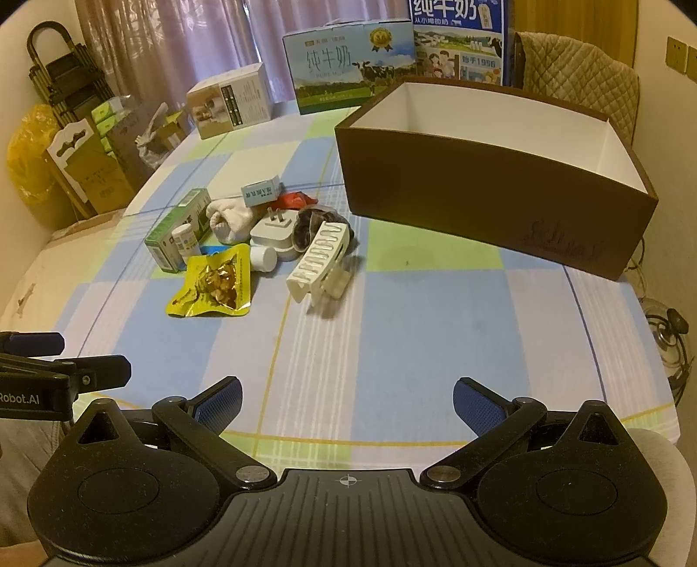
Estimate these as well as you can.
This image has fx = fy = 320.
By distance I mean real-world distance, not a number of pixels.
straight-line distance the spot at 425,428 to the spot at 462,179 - 23 cm
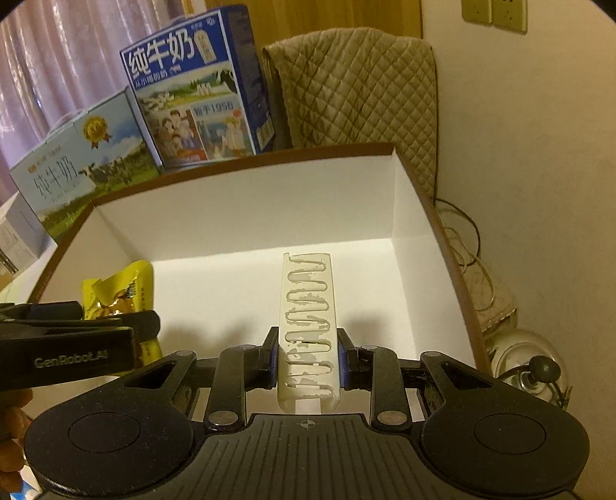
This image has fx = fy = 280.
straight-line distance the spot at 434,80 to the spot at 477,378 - 75 cm
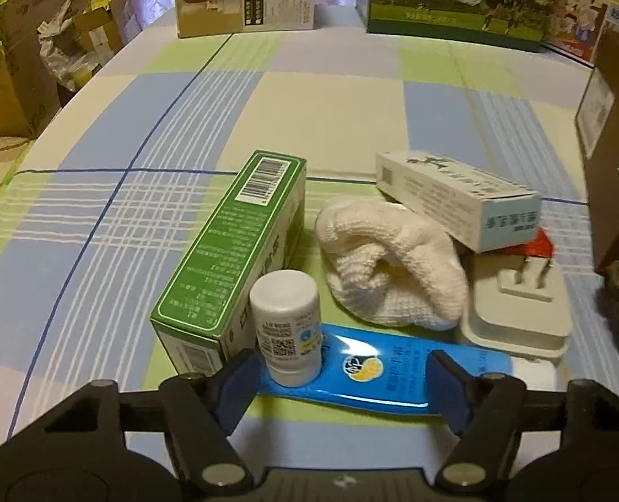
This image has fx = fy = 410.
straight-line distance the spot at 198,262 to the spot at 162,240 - 10 cm
